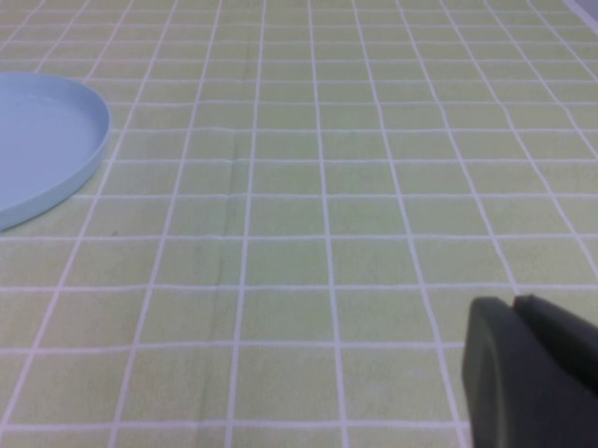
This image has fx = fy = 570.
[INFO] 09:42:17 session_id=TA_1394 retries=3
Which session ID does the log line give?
TA_1394

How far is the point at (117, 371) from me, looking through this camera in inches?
10.7

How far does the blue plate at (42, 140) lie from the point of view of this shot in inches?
16.3

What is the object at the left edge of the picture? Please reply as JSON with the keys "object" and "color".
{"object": "round plate or shallow dish", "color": "light blue"}

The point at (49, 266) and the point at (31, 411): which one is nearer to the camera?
point at (31, 411)

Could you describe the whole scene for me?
A greenish-beige surface marked with a grid of pale lilac lines fills most of the view. A light blue, round, plate-like object is partly visible at the left edge. A dark shape, probably part of the gripper, pokes in at the lower right corner.

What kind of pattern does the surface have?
A grid of pale lines, like square tiles

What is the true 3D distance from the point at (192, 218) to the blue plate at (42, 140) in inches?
5.7

